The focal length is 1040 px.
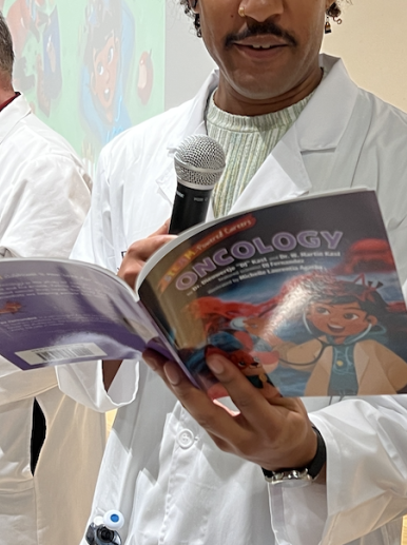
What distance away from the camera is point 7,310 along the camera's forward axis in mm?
950

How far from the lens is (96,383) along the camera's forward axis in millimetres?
1271

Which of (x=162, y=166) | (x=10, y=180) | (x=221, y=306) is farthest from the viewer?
(x=10, y=180)

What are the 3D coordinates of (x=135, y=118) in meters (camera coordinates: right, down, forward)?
(-0.20, -0.46, 3.14)

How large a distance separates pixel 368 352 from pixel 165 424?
0.39m

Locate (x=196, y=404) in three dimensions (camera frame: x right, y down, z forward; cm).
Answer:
(-1, 11, 89)

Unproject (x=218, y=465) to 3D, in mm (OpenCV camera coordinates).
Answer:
(17, 208, 1123)

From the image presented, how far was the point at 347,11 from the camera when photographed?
776 cm

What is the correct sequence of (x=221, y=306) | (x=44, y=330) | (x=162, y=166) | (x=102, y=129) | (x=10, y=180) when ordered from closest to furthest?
1. (x=221, y=306)
2. (x=44, y=330)
3. (x=162, y=166)
4. (x=10, y=180)
5. (x=102, y=129)

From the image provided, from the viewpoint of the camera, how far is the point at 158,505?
116 centimetres

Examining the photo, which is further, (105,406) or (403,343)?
(105,406)

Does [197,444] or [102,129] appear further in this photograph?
[102,129]

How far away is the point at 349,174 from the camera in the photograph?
1.15 m

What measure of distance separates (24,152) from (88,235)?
0.66m

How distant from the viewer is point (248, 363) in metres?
0.87

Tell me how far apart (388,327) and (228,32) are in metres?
0.47

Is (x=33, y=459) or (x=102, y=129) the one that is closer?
(x=33, y=459)

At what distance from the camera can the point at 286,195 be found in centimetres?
115

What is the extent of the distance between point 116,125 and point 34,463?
61.3 inches

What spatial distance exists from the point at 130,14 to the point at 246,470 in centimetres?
223

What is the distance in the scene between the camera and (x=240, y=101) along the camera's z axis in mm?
1254

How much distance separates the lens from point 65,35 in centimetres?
361

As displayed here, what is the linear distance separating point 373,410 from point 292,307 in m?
0.23
